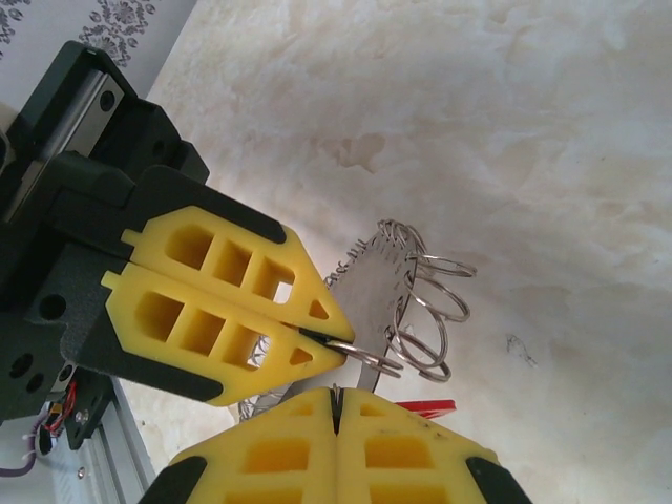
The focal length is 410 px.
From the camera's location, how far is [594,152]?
176 mm

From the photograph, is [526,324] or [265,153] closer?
[526,324]

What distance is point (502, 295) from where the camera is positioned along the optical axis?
182mm

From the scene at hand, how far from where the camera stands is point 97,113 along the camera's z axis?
0.378ft

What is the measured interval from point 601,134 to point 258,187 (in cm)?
24.1

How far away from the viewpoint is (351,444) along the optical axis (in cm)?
6.7

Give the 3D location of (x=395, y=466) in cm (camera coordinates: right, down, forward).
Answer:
(1.0, 3.7, 7.2)

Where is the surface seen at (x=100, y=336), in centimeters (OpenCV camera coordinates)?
(-5.5, 1.9, 9.5)

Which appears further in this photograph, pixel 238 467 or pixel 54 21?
pixel 54 21

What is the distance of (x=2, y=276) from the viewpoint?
0.09 m

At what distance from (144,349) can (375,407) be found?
57 millimetres

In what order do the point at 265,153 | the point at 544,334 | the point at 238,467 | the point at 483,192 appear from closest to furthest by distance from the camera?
1. the point at 238,467
2. the point at 544,334
3. the point at 483,192
4. the point at 265,153

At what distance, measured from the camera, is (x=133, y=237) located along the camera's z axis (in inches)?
3.92

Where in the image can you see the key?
(428, 405)

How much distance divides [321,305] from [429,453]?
0.06 m

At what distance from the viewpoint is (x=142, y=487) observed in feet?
1.01

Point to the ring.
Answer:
[445,333]

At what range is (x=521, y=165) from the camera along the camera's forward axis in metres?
0.20
